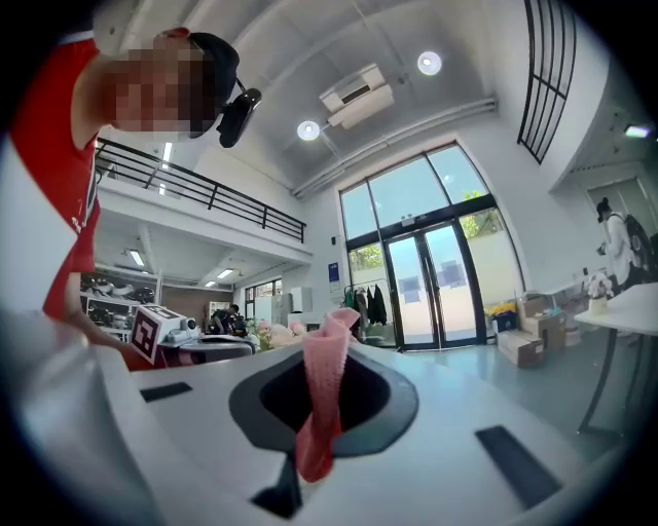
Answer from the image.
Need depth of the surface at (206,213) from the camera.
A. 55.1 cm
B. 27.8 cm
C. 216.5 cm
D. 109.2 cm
C

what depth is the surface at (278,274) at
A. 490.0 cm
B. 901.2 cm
A

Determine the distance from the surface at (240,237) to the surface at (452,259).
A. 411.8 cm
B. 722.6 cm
A

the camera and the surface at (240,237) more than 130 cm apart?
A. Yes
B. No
A

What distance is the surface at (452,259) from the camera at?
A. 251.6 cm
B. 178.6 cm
A

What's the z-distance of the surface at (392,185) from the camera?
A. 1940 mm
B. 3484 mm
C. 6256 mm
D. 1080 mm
B

